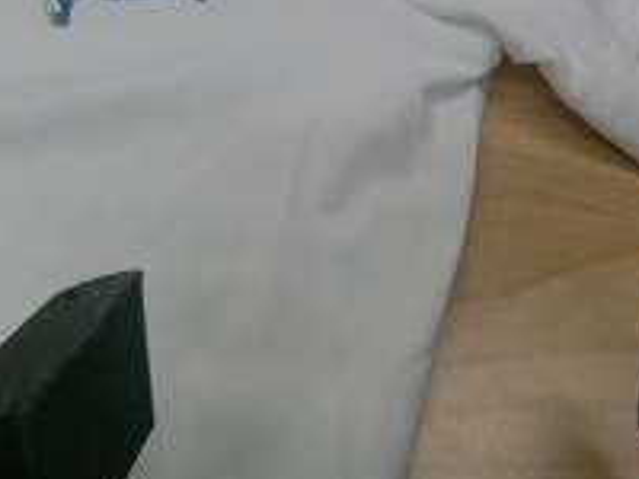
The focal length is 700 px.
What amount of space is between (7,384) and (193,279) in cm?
6.3

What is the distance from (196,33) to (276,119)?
34mm

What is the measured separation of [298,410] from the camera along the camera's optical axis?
0.115m

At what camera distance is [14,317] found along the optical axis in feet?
0.415

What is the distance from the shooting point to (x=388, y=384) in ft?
0.382

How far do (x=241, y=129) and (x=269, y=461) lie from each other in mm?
71

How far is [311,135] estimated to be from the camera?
14.8cm

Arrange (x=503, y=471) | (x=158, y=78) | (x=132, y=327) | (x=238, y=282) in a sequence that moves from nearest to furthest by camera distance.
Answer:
(x=132, y=327)
(x=503, y=471)
(x=238, y=282)
(x=158, y=78)

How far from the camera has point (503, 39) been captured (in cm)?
16.2

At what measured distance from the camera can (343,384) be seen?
0.383ft

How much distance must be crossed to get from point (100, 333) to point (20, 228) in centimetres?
6.8

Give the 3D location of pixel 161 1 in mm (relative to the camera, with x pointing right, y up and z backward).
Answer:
(-38, 58, -173)

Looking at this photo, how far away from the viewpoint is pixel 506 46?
161mm

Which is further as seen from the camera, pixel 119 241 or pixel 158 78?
pixel 158 78

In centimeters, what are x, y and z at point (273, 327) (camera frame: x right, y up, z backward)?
(-0.8, -1.6, -12.4)

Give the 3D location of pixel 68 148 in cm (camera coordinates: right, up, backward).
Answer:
(-5.3, 1.9, -14.8)

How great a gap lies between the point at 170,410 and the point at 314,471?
0.026m

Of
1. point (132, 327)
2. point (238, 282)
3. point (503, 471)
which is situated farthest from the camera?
point (238, 282)

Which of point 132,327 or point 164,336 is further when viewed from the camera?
point 164,336

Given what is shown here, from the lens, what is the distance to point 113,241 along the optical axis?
0.135 meters

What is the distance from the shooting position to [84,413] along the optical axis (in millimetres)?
75

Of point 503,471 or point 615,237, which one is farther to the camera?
point 615,237
